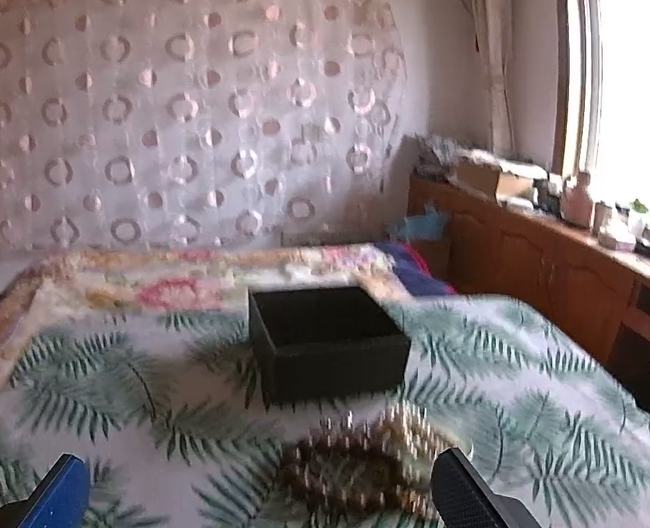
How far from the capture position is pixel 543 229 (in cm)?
154.5

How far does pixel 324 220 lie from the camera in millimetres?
2383

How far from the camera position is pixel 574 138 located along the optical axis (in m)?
1.864

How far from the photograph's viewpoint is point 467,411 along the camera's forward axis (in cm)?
36.8

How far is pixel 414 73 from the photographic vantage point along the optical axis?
227.9 cm

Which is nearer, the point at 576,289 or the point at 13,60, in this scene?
the point at 576,289

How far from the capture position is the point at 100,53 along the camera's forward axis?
5.640ft

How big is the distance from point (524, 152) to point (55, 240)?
2554 mm

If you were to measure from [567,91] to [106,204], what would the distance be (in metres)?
2.410

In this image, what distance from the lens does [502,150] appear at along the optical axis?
7.108 feet

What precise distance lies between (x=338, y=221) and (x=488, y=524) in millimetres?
2349

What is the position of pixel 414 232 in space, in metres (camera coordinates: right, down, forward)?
(0.443, -0.162, 2.075)

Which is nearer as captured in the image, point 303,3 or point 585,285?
point 585,285

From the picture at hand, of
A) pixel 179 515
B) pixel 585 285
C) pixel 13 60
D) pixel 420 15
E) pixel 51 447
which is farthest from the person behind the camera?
pixel 420 15

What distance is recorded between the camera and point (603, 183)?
5.177ft

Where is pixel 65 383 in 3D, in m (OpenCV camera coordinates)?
(-0.250, 0.110, 0.346)

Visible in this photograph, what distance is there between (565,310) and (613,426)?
124.3 cm

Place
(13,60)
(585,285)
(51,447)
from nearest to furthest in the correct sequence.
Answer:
1. (51,447)
2. (585,285)
3. (13,60)

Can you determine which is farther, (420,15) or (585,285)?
(420,15)

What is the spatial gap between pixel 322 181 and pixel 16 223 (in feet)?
5.469

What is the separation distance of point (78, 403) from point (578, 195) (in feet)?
6.182

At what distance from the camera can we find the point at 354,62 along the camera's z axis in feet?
7.041

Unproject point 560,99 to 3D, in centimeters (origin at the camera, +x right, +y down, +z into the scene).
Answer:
(121.5, -87.5, 182.2)
